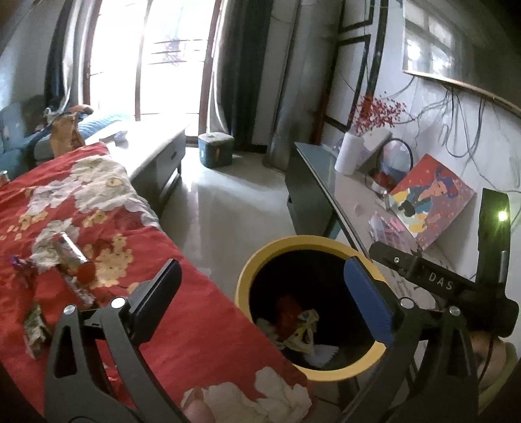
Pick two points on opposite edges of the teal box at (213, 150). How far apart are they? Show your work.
Actual span ~ 29.8 cm
Opposite edges: (198, 151), (232, 149)
Span in the image = sqrt((232 - 198)**2 + (151 - 149)**2) = 34 px
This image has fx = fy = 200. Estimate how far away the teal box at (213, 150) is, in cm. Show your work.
Depth = focal length * actual span / span in the image = 200 * 29.8 / 34 = 175.3 cm
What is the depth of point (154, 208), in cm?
95.5
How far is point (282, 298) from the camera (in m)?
0.43
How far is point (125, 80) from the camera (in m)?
1.58
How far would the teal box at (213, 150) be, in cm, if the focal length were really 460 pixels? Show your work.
Depth = focal length * actual span / span in the image = 460 * 29.8 / 34 = 403.2 cm
